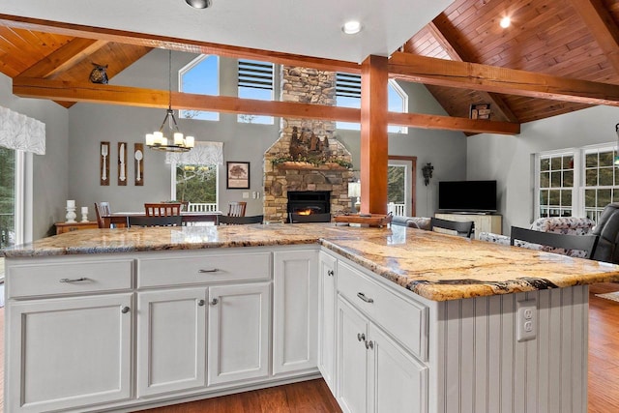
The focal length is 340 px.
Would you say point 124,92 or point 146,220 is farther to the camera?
point 124,92

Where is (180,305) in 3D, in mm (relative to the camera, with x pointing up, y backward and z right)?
(-495, -1688, -648)

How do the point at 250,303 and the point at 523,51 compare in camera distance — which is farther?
the point at 523,51

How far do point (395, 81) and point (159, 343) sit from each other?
26.8 feet

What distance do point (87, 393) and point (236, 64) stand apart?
6.86 m

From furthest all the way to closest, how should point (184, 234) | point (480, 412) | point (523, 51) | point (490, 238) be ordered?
point (523, 51), point (490, 238), point (184, 234), point (480, 412)

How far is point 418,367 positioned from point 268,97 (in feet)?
23.6

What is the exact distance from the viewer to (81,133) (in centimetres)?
636

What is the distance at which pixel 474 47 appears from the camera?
257 inches

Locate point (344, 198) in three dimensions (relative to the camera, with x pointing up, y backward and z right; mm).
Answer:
(171, -7449, 781)

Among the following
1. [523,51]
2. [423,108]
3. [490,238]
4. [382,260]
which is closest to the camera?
[382,260]

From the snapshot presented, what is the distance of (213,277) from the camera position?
5.68 feet

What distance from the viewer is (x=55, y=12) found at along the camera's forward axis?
2117mm

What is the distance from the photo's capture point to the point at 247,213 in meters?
7.27

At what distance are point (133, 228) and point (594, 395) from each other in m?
2.98

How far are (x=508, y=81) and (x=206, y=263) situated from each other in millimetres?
4192

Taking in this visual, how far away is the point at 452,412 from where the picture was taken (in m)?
0.94

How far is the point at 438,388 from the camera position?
920 millimetres

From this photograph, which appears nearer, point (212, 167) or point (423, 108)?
point (212, 167)

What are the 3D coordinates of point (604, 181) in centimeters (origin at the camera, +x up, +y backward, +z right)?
(43, -581, 510)

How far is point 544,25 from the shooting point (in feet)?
17.4

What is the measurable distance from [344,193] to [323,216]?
4277 millimetres

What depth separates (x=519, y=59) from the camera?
241 inches
